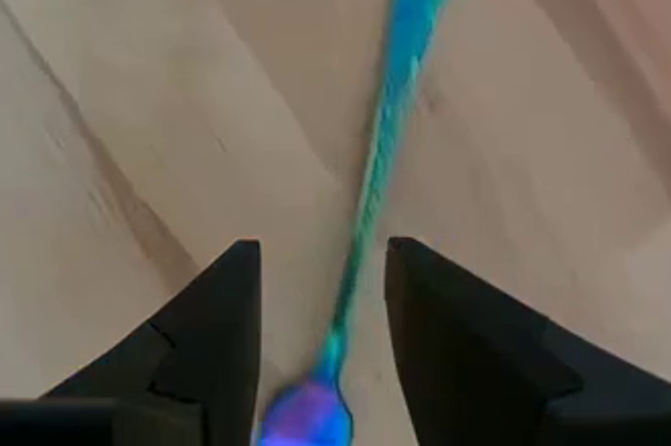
For a straight-on approach to the fork at (307,426), shift the end effector 0 cm left and 7 cm down.
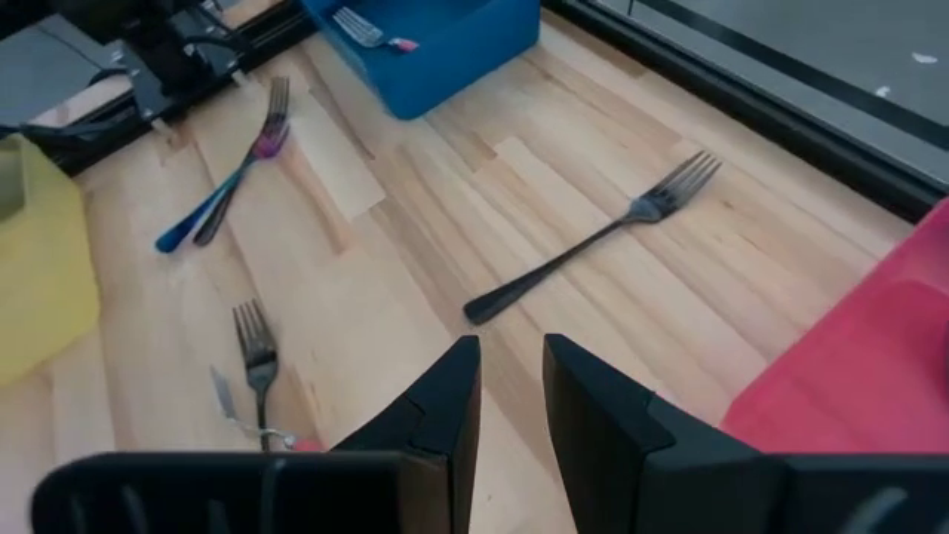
For a straight-on approach to the red tray at (848,395), shift the end effector 19 cm right and 10 cm down.
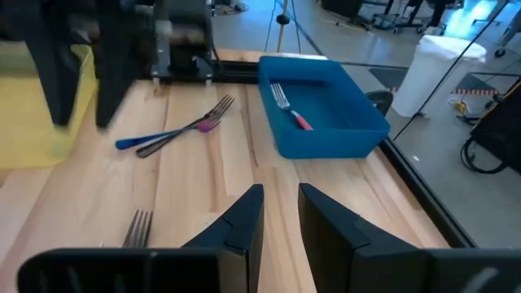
For a straight-on approach to the fork at (136,238), shift the end effector 15 cm left and 14 cm down.
